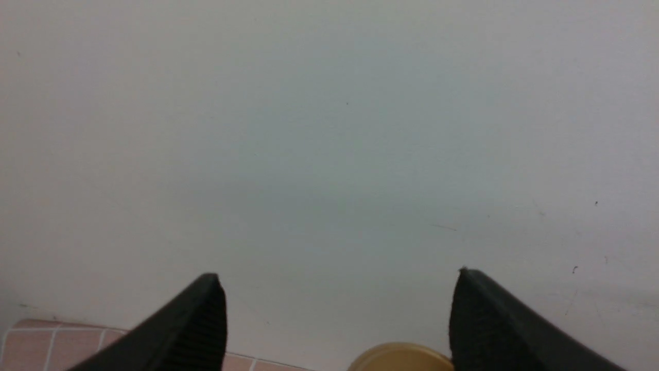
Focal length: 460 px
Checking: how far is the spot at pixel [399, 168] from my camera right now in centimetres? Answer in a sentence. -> The spot at pixel [399, 168] sits about 25.6 centimetres away.
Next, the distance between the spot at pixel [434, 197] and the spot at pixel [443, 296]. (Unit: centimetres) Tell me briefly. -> Around 8.2 centimetres, point to point.
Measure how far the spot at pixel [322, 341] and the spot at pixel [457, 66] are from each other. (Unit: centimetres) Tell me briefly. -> Estimated: 24.1 centimetres.
